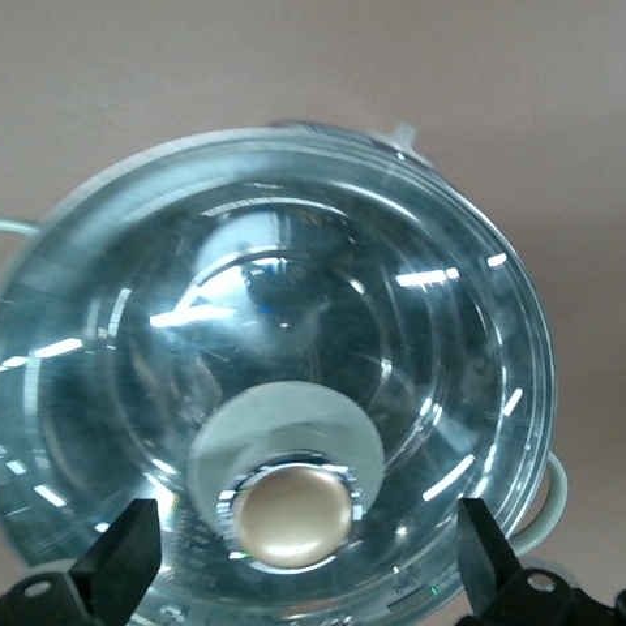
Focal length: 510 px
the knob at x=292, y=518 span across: 40 mm
